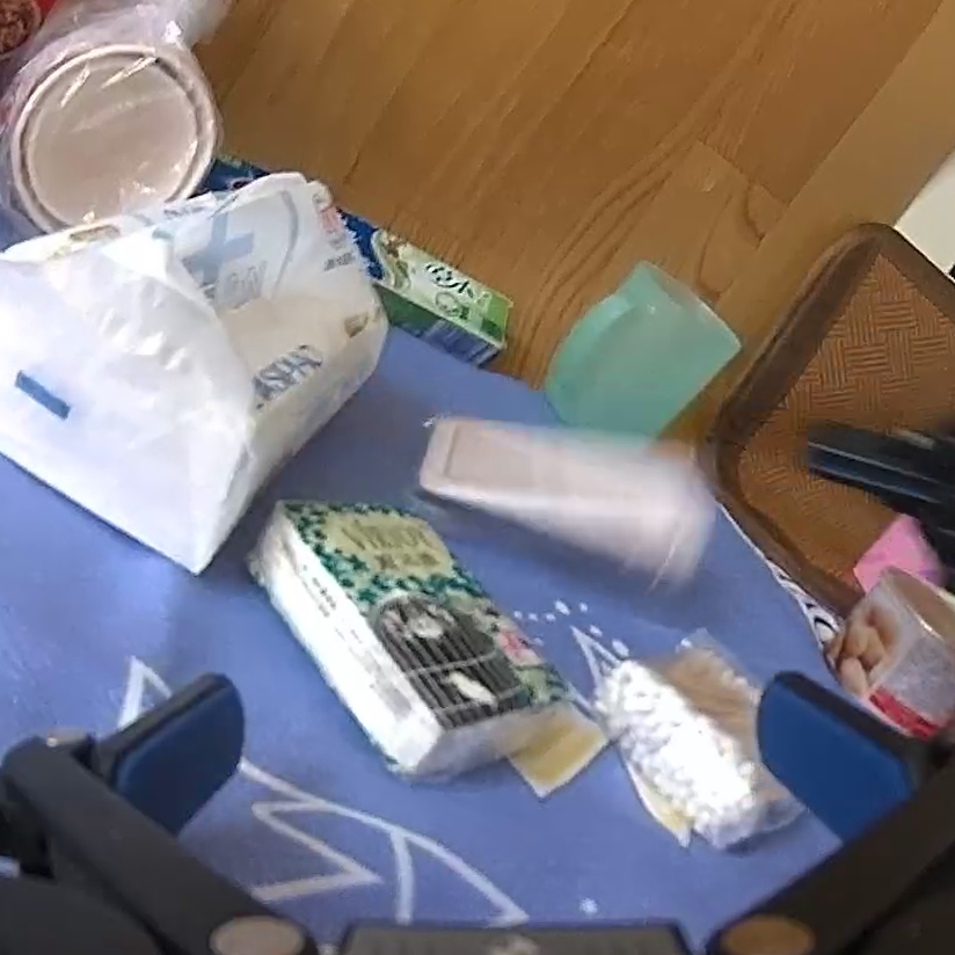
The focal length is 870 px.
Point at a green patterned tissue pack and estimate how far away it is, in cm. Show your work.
Location: (413, 626)
Edge pixels: (299, 500), (506, 759)
Apparent span = √((506 - 299)² + (759 - 500)²) = 332 px
Real span ≈ 8.3 cm
Depth = focal length × real span / apparent span = 870 × 8.3 / 332 = 21.8 cm
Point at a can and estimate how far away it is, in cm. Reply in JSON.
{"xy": [915, 649], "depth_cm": 37.3}
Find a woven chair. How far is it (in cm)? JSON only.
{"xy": [865, 370], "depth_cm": 61.0}
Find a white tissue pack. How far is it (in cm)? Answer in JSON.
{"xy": [157, 383], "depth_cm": 17.4}
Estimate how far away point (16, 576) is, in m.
0.160
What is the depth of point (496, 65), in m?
0.471
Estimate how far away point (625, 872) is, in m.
0.199
